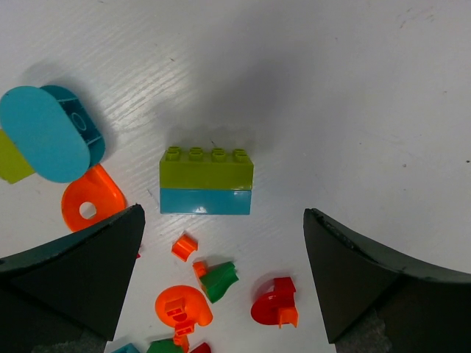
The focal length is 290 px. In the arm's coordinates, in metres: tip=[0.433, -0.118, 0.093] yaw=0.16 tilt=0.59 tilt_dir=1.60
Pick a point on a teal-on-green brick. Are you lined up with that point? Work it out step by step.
Teal-on-green brick: pixel (216, 169)
Spot straight below the gripper: (219, 181)
Gap right in the image ≈ -0.003 m
Gap up in the image ≈ 0.009 m
Image right, in the arm's axes = (cos(yaw), sin(yaw)) = (cos(0.16), sin(0.16)) = (0.987, 0.159)
Image up, in the arm's axes = (-sin(yaw), cos(yaw)) = (-0.159, 0.987)
Move = gap right × image right + gap up × image up = -0.003 × (0.987, 0.159) + 0.009 × (-0.159, 0.987) = (-0.004, 0.008) m
New position = tip + move = (0.433, -0.118) + (-0.004, 0.008) = (0.429, -0.110) m
Length of the move = √((-0.004)² + 0.008²) = 0.009 m
Lined up (within 0.02 m)? 0.009 < 0.02, so yes
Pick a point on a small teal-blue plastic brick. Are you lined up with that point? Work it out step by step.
Small teal-blue plastic brick: pixel (192, 201)
Spot straight below the gripper: (219, 181)
Gap right in the image ≈ -0.019 m
Gap up in the image ≈ -0.014 m
Image right, in the arm's axes = (cos(yaw), sin(yaw)) = (cos(0.16), sin(0.16)) = (0.987, 0.159)
Image up, in the arm's axes = (-sin(yaw), cos(yaw)) = (-0.159, 0.987)
Move = gap right × image right + gap up × image up = -0.019 × (0.987, 0.159) + (-0.014) × (-0.159, 0.987) = (-0.017, -0.017) m
New position = tip + move = (0.433, -0.118) + (-0.017, -0.017) = (0.416, -0.135) m
Length of the move = √((-0.017)² + (-0.017)²) = 0.024 m
Lined up (within 0.02 m)? 0.024 ≥ 0.02, so no
